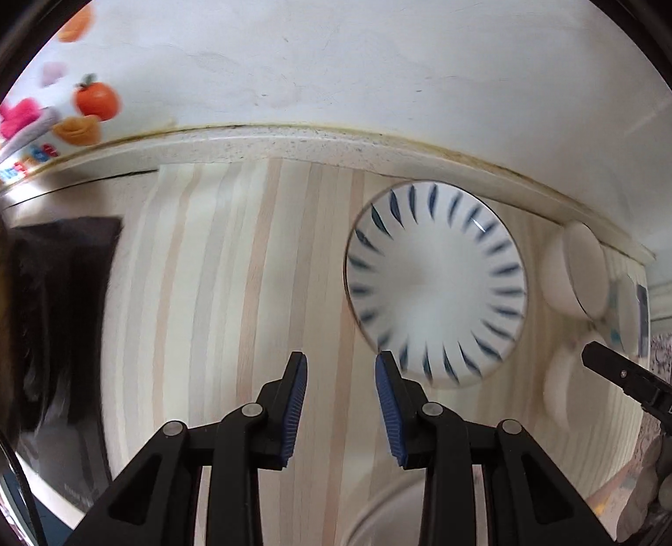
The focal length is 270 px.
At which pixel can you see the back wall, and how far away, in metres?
(337,69), 0.173 metres

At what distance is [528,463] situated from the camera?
1.70 inches

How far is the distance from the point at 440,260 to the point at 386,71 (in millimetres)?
180

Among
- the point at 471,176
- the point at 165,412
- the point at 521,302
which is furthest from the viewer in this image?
the point at 471,176

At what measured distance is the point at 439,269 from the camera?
0.243m

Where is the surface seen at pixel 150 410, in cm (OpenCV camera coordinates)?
(-17.6, 12.6, 18.3)

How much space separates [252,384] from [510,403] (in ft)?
0.869

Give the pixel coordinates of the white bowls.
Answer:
[575,271]

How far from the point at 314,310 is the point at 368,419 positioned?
10.6cm

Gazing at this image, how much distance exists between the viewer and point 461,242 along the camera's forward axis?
252 millimetres

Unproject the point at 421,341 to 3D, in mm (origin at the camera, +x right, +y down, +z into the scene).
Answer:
(76, 60, 226)

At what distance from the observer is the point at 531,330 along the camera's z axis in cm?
24.2

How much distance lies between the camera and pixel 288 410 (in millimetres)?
80

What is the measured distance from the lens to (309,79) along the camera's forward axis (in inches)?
7.23

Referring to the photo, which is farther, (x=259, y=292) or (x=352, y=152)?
(x=352, y=152)

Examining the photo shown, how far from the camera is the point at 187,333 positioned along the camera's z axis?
20.5cm

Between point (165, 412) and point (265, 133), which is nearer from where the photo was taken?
point (165, 412)

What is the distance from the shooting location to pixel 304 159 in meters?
0.255

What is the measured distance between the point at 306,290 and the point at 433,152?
190mm

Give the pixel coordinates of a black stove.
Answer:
[53,332]
